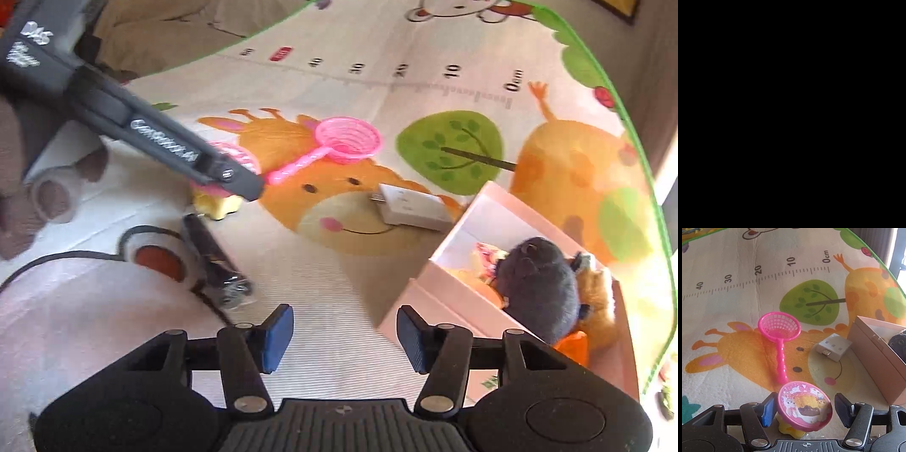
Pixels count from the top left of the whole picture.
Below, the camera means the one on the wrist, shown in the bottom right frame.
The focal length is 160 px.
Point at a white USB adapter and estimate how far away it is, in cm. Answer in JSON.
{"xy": [834, 346], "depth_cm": 30.4}
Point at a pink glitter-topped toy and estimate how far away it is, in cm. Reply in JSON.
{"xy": [804, 406], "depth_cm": 12.2}
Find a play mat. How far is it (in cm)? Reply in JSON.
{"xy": [736, 269], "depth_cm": 41.2}
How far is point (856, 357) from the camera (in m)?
0.325
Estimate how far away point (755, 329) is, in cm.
32.1
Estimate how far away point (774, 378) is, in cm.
22.5
